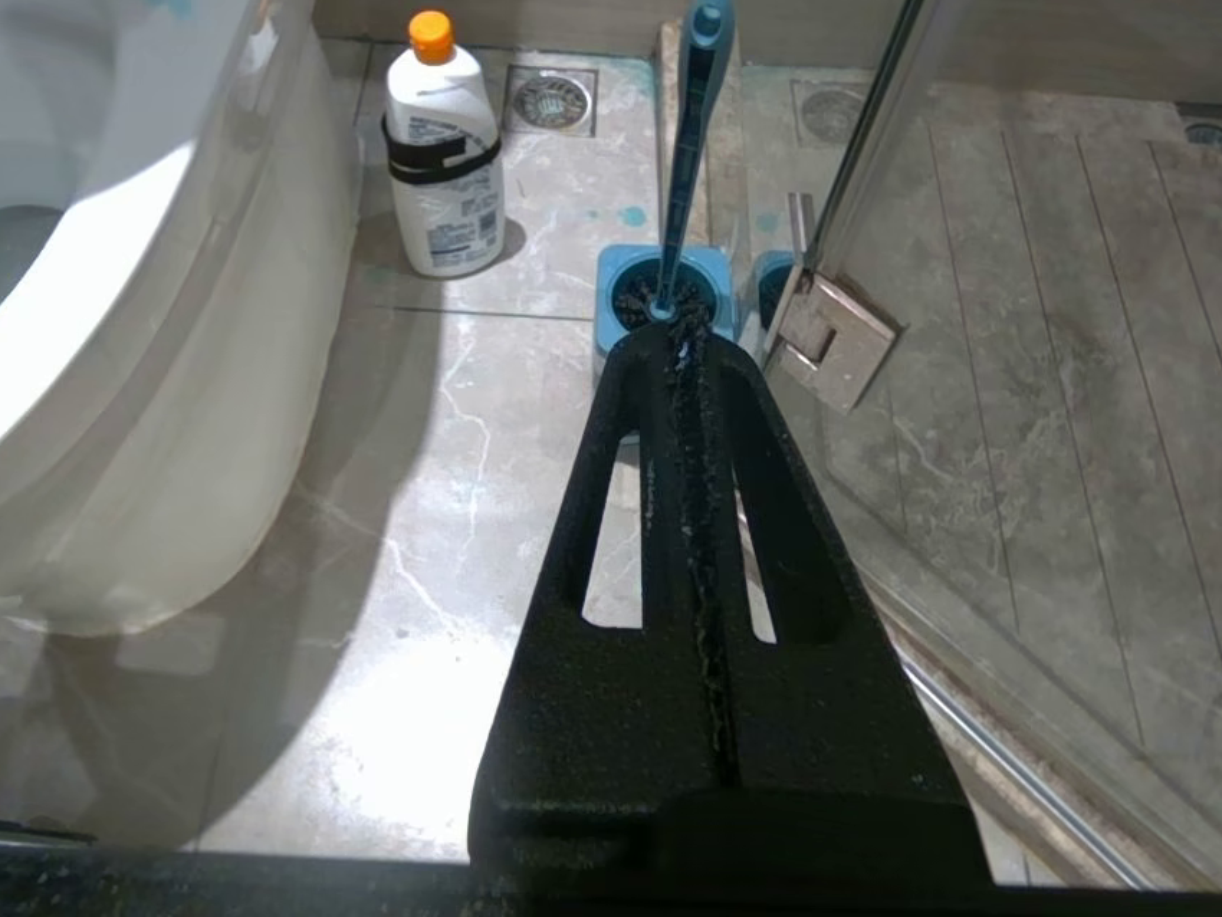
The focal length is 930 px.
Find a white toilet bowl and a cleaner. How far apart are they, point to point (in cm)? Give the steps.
White toilet bowl: at (95, 255), depth: about 38.6 cm
Cleaner: at (442, 154), depth: about 71.2 cm
Difference across the image: about 16.0 cm
Depth difference = 71.2 - 38.6 = 32.6 cm
Total distance = sqrt(difference across the image^2 + depth difference^2) = sqrt(16.0^2 + 32.6^2) = 36.3 cm
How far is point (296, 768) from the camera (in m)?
0.654
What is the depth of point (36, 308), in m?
0.370
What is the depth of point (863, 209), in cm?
42.6
